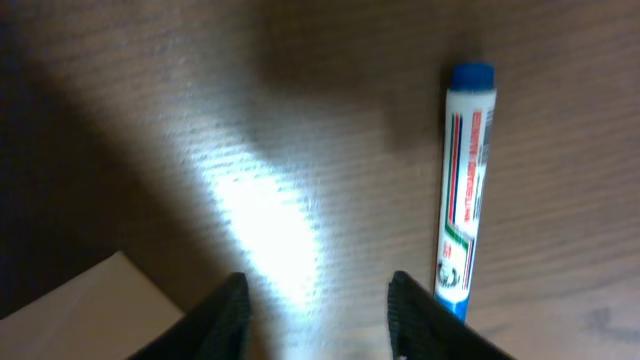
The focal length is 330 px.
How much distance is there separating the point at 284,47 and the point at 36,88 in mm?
86

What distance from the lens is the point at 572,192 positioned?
0.465 ft

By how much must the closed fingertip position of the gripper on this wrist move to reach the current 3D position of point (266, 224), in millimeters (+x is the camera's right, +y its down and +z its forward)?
(-21, -15, 43)

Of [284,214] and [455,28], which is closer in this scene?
[455,28]

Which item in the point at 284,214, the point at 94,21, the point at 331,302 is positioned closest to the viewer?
the point at 94,21

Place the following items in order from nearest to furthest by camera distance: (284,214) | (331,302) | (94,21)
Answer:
(94,21) → (284,214) → (331,302)

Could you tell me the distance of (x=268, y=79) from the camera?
11.4cm

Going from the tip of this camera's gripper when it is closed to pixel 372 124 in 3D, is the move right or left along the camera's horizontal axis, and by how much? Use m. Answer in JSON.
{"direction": "right", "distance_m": 0.021}

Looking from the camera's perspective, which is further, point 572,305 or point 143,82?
point 572,305

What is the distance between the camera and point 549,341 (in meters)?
0.182

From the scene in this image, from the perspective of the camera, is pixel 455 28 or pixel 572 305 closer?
pixel 455 28

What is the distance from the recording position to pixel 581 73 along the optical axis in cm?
12.0

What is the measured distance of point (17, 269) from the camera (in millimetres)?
138

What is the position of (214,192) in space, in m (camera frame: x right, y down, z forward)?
(-0.041, 0.006, 0.130)

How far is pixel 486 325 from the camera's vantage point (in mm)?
173

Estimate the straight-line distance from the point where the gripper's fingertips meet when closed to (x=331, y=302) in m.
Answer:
0.069

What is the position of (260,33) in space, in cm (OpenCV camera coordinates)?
(-1.9, -4.8, 10.7)

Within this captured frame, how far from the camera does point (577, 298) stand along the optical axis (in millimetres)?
169

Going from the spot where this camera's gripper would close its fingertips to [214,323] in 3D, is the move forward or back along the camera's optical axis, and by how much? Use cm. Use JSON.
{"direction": "back", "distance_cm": 3.0}

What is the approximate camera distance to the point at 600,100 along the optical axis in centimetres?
12.5

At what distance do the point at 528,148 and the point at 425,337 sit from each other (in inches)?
4.07

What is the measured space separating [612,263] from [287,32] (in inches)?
7.46

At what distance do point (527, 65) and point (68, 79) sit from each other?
16.2 centimetres

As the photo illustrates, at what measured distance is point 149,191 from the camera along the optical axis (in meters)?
0.128

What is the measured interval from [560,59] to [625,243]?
10.4cm

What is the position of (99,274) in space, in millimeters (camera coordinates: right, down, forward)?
(-88, 39, 130)

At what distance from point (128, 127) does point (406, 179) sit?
4.26 inches
